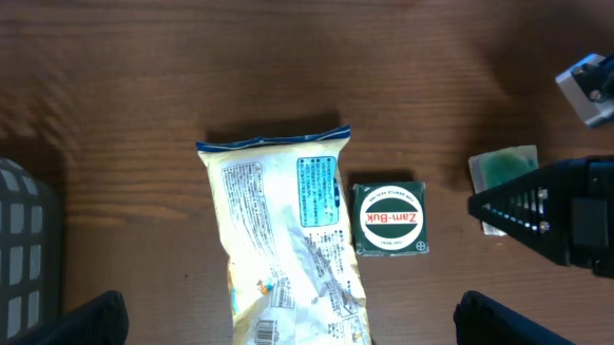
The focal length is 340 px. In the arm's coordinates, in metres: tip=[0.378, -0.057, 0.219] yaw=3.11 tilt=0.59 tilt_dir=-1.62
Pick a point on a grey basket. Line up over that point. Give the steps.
Grey basket: at (5, 219)
Going straight down, the gripper lands at: (283, 262)
Gap right in the image: about -0.194 m
Gap up in the image: about 0.030 m
Image right, in the arm's axes = (cos(yaw), sin(yaw)) = (cos(3.11), sin(3.11)) = (-1.000, 0.032)
Image up, in the arm's axes = (-sin(yaw), cos(yaw)) = (-0.032, -1.000)
Move = gap right * image right + gap up * image up = -0.194 * (-1.000, 0.032) + 0.030 * (-0.032, -1.000) = (0.193, -0.036) m
Goal = tip + move = (0.378, -0.057) + (0.193, -0.036) = (0.571, -0.093) m
Length of the move = sqrt(0.193^2 + (-0.036)^2) = 0.196 m
Lined up to begin with (within 0.02 m)? 0.196 >= 0.02, so no
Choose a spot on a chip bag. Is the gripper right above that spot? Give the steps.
Chip bag: at (301, 341)
Going straight down, the gripper lands at: (283, 262)
Gap right in the image: about 0.015 m
Gap up in the image: about -0.061 m
Image right, in the arm's axes = (cos(yaw), sin(yaw)) = (cos(3.11), sin(3.11)) = (-1.000, 0.032)
Image up, in the arm's axes = (-sin(yaw), cos(yaw)) = (-0.032, -1.000)
Move = gap right * image right + gap up * image up = 0.015 * (-1.000, 0.032) + (-0.061) * (-0.032, -1.000) = (-0.013, 0.061) m
Goal = tip + move = (0.378, -0.057) + (-0.013, 0.061) = (0.365, 0.004) m
Length of the move = sqrt((-0.013)^2 + 0.061^2) = 0.062 m
Lined up (within 0.02 m)? 0.062 >= 0.02, so no
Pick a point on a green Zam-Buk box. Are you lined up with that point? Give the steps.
Green Zam-Buk box: at (389, 215)
Going straight down, the gripper lands at: (283, 262)
Gap right in the image: about 0.092 m
Gap up in the image: about 0.040 m
Image right, in the arm's axes = (cos(yaw), sin(yaw)) = (cos(3.11), sin(3.11)) = (-1.000, 0.032)
Image up, in the arm's axes = (-sin(yaw), cos(yaw)) = (-0.032, -1.000)
Move = gap right * image right + gap up * image up = 0.092 * (-1.000, 0.032) + 0.040 * (-0.032, -1.000) = (-0.093, -0.037) m
Goal = tip + move = (0.378, -0.057) + (-0.093, -0.037) = (0.285, -0.094) m
Length of the move = sqrt((-0.093)^2 + (-0.037)^2) = 0.100 m
Lined up (within 0.02 m)? 0.100 >= 0.02, so no
